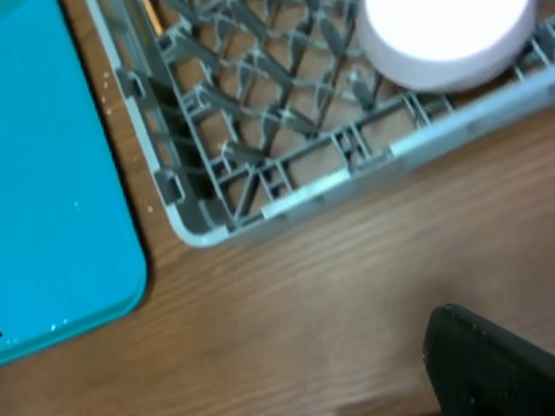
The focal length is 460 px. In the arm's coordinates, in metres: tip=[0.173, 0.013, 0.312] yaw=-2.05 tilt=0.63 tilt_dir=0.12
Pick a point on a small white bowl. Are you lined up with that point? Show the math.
Small white bowl: at (446, 19)
Spot straight below the gripper: (357, 229)
Gap right in the picture ≈ 0.066 m
Gap up in the picture ≈ 0.141 m
Picture right, in the arm's axes = (cos(yaw), sin(yaw)) = (cos(-2.05), sin(-2.05)) = (-0.461, -0.887)
Picture up, in the arm's axes = (-sin(yaw), cos(yaw)) = (0.887, -0.461)
Move = gap right × picture right + gap up × picture up = 0.066 × (-0.461, -0.887) + 0.141 × (0.887, -0.461) = (0.095, -0.124) m
New position = tip + move = (0.173, 0.013) + (0.095, -0.124) = (0.268, -0.111) m
Distance to move = √(0.095² + (-0.124)²) = 0.156 m
Lined up (within 0.02 m)? 0.156 ≥ 0.02, so no
